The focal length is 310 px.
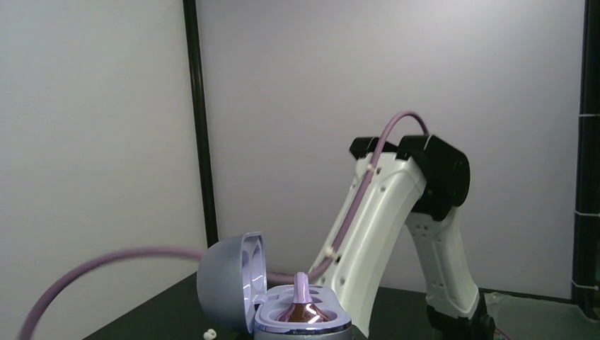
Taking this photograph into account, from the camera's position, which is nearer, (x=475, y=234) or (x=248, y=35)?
(x=475, y=234)

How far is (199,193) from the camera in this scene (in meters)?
1.044

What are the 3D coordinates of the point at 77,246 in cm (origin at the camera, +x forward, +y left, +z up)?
(68.7, 50.8, -16.6)

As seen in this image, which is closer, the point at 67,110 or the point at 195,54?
the point at 67,110

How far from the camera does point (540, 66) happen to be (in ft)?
2.161

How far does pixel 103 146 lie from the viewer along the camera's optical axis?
740 millimetres

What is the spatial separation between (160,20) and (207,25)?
149 mm

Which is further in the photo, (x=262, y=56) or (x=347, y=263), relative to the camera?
(x=262, y=56)

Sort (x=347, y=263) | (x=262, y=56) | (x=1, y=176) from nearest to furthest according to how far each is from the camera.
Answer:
1. (x=347, y=263)
2. (x=1, y=176)
3. (x=262, y=56)

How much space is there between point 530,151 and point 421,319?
1.471ft

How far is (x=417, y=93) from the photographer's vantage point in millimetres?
768

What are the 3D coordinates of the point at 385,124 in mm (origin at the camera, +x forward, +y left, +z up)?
(809, -217, 126)

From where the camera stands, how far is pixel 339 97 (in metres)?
0.849

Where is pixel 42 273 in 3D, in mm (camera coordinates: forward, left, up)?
(625, 535, -208)

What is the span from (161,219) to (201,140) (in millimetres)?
287

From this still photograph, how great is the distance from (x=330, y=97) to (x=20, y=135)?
0.693 m

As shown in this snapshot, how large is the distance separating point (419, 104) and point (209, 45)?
2.238 feet

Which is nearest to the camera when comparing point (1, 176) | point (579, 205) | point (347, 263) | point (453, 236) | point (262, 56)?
point (347, 263)

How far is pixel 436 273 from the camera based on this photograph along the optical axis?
41.4cm

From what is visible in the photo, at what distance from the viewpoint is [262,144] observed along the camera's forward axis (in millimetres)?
964

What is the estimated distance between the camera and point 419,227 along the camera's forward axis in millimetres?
384

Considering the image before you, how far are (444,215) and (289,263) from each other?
0.703 metres

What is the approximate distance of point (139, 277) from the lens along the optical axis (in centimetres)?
83.1
